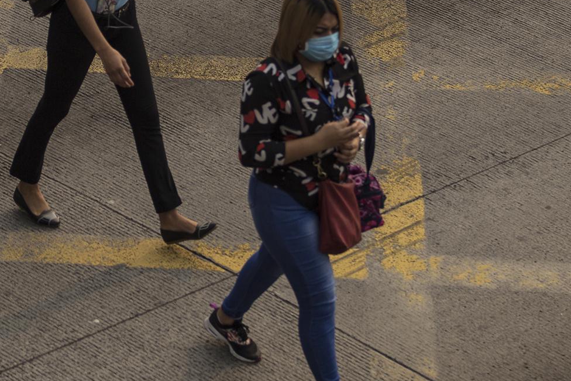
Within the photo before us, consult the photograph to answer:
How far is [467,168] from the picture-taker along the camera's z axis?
13.9m

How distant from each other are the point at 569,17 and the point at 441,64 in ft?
4.68

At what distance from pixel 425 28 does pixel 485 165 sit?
99.8 inches

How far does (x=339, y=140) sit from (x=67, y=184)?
4.42m

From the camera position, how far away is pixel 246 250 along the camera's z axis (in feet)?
41.3

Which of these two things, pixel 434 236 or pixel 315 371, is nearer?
pixel 315 371

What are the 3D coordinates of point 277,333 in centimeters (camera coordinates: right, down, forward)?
(-4, 63, 1154)

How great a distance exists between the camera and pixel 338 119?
9.44 metres

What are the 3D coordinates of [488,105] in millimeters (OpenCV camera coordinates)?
(1168, -490, 14923)

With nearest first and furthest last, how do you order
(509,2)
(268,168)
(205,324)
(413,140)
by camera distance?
(268,168) → (205,324) → (413,140) → (509,2)

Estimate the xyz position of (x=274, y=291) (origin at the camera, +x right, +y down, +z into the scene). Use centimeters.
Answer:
(-5, 47, 1207)

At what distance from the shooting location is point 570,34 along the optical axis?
16.3m

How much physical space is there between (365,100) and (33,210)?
3.35m

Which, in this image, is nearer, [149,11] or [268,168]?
[268,168]

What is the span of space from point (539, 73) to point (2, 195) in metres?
3.83

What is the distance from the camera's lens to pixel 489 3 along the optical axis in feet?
55.4

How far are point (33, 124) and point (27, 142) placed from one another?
0.40 ft

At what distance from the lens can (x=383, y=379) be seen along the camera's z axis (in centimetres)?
1109

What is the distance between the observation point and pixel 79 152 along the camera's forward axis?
45.6ft

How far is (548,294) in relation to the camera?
1221cm

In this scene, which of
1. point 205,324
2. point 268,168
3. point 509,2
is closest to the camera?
point 268,168

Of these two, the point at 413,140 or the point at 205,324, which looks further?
the point at 413,140

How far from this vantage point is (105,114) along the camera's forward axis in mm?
14549
